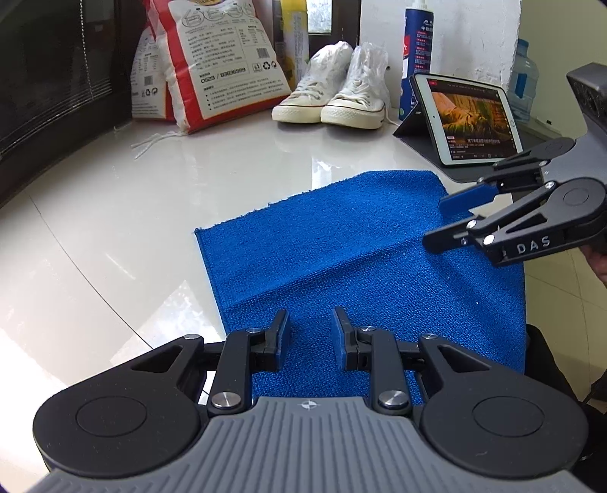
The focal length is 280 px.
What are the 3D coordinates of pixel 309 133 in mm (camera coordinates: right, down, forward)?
(-3, -182, 418)

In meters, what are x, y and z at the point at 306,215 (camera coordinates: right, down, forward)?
(-0.005, -0.031, 0.256)

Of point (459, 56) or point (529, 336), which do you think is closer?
point (529, 336)

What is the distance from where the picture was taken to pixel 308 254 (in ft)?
0.72

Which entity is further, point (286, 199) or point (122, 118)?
point (122, 118)

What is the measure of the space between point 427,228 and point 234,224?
0.567 ft

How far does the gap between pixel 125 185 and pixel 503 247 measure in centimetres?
43.0

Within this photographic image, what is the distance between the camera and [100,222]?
268mm

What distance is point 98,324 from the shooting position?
170 mm

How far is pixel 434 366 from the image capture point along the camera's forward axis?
0.07 meters

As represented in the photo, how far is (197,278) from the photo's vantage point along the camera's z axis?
0.677ft

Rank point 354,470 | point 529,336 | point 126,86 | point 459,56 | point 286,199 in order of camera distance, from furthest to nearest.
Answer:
1. point 126,86
2. point 459,56
3. point 529,336
4. point 286,199
5. point 354,470

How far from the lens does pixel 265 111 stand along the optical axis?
516 mm

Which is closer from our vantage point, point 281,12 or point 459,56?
point 459,56

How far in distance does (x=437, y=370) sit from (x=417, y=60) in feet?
1.59

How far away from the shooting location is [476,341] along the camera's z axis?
153 millimetres

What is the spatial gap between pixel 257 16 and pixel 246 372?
66.0 centimetres

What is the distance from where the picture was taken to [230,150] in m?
0.38

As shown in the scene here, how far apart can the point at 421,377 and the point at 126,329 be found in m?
0.19

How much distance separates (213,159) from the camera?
36.4 centimetres

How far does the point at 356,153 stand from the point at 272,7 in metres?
0.42

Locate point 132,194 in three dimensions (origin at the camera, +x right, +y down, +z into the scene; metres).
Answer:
(-0.230, -0.072, 0.309)

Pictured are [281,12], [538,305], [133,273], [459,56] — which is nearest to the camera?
[133,273]
